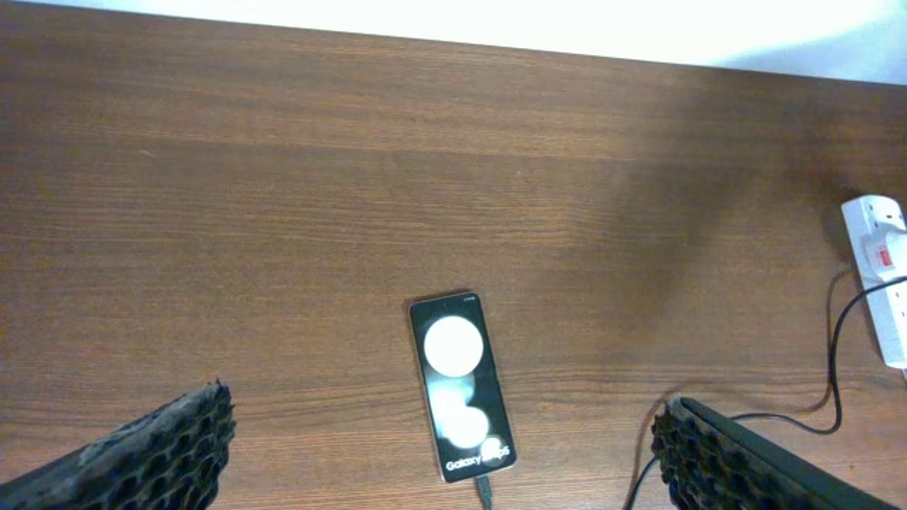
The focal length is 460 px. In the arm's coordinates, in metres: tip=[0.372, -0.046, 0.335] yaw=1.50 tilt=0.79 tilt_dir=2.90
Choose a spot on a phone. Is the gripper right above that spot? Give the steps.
Phone: at (471, 425)
Where the gripper would land: (387, 408)
Error right in the image: about 0.078 m
Error up in the image: about -0.015 m
Image right, in the arm's axes = (cos(yaw), sin(yaw)) = (cos(1.50), sin(1.50)) = (0.071, 0.997)
Image up, in the arm's axes = (-sin(yaw), cos(yaw)) = (-0.997, 0.071)
Move = error right * image right + error up * image up = 0.078 * (0.071, 0.997) + (-0.015) * (-0.997, 0.071) = (0.020, 0.077) m
New position = tip + move = (0.372, -0.046) + (0.020, 0.077) = (0.392, 0.031) m
Length of the move = sqrt(0.020^2 + 0.077^2) = 0.080 m
Lined up (within 0.02 m)? 0.080 >= 0.02, so no
